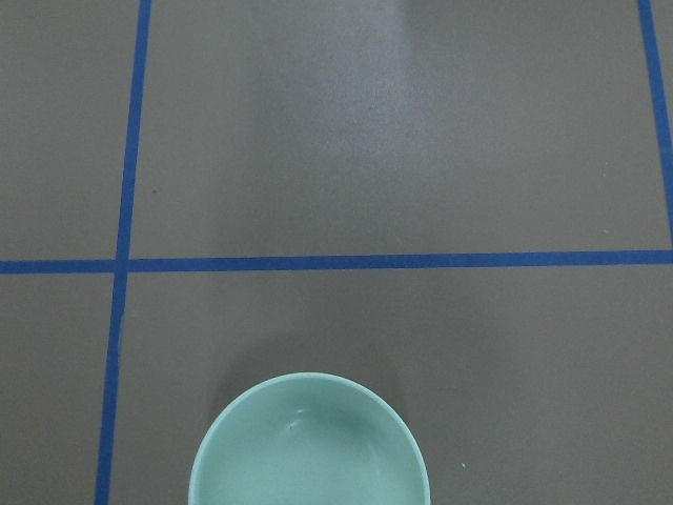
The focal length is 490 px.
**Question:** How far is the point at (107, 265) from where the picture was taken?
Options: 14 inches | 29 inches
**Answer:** 14 inches

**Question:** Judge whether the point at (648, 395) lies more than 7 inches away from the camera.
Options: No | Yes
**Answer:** Yes

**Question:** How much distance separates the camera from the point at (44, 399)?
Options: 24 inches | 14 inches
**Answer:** 14 inches

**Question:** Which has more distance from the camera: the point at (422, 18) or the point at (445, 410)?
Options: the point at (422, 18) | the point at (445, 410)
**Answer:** the point at (422, 18)

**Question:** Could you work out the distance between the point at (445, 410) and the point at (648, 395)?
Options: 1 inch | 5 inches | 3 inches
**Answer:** 5 inches

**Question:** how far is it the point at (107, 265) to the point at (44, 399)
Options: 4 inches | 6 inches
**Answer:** 4 inches

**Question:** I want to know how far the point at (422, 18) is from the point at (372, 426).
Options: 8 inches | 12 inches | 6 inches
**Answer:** 12 inches

